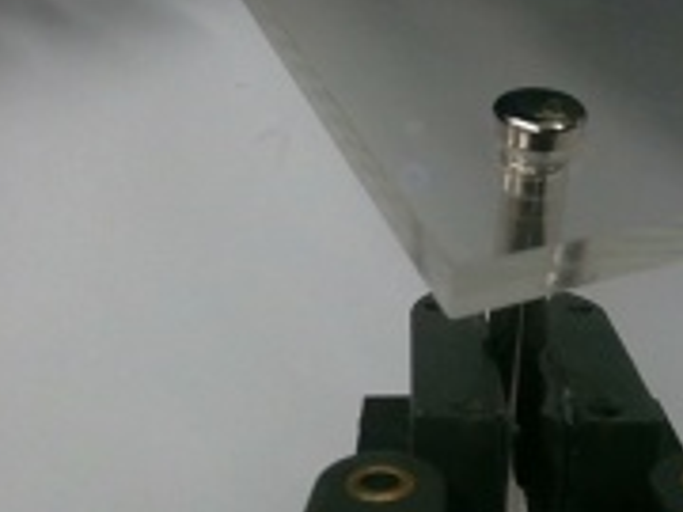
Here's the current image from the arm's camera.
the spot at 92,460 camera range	167 mm.
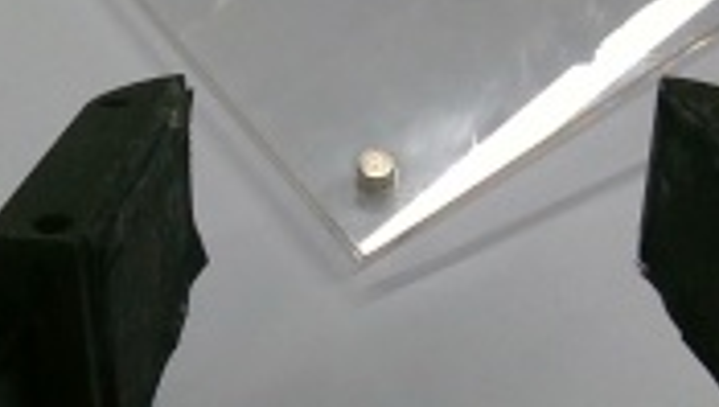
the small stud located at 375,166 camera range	196 mm.
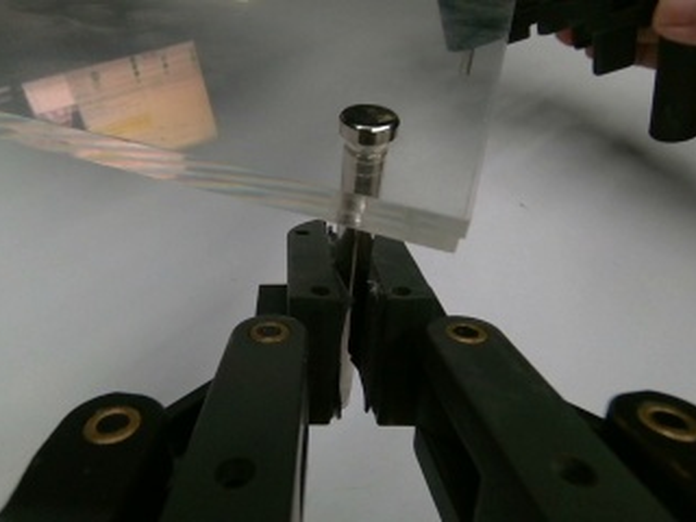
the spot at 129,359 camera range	141 mm.
